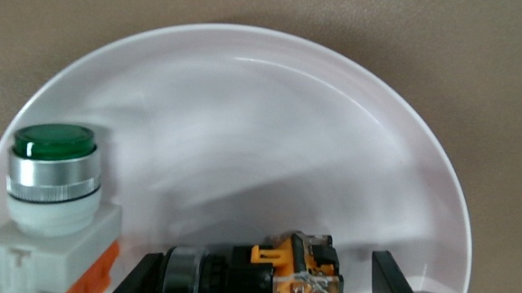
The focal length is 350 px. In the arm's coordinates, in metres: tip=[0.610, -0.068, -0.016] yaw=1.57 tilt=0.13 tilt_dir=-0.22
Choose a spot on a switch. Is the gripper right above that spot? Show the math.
Switch: pixel (248, 291)
Spot straight below the gripper: (268, 258)
Gap right in the image ≈ -0.004 m
Gap up in the image ≈ 0.009 m (measured parallel to the ground, though from here the point appears below the landing spot)
Image right, in the arm's axes = (cos(yaw), sin(yaw)) = (cos(1.57), sin(1.57)) = (0.001, 1.000)
Image up, in the arm's axes = (-sin(yaw), cos(yaw)) = (-1.000, 0.001)
Move = gap right × image right + gap up × image up = -0.004 × (0.001, 1.000) + 0.009 × (-1.000, 0.001) = (-0.009, -0.004) m
New position = tip + move = (0.610, -0.068) + (-0.009, -0.004) = (0.601, -0.072) m
Distance to move = √((-0.009)² + (-0.004)²) = 0.010 m
Lined up (within 0.02 m)? 0.010 < 0.02, so yes
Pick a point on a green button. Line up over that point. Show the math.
Green button: pixel (52, 179)
Spot straight below the gripper: (268, 258)
Gap right in the image ≈ -0.066 m
Gap up in the image ≈ 0.055 m
Image right, in the arm's axes = (cos(yaw), sin(yaw)) = (cos(1.57), sin(1.57)) = (0.001, 1.000)
Image up, in the arm's axes = (-sin(yaw), cos(yaw)) = (-1.000, 0.001)
Move = gap right × image right + gap up × image up = -0.066 × (0.001, 1.000) + 0.055 × (-1.000, 0.001) = (-0.055, -0.066) m
New position = tip + move = (0.610, -0.068) + (-0.055, -0.066) = (0.555, -0.134) m
Distance to move = √((-0.055)² + (-0.066)²) = 0.086 m
Lined up to begin with (within 0.02 m)? 0.086 ≥ 0.02, so no
